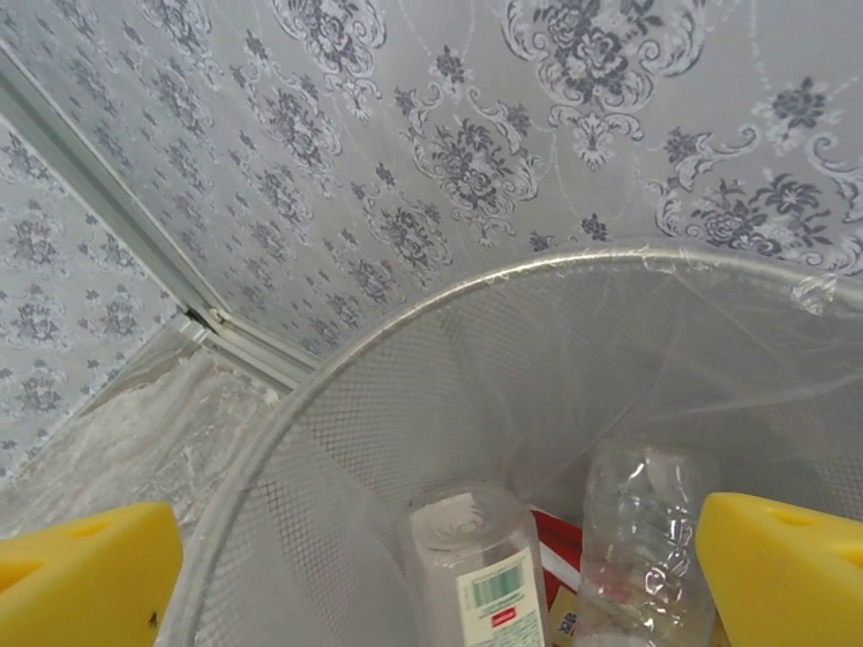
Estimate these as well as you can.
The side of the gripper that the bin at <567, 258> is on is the right.
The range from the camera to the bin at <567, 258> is 0.204 m.
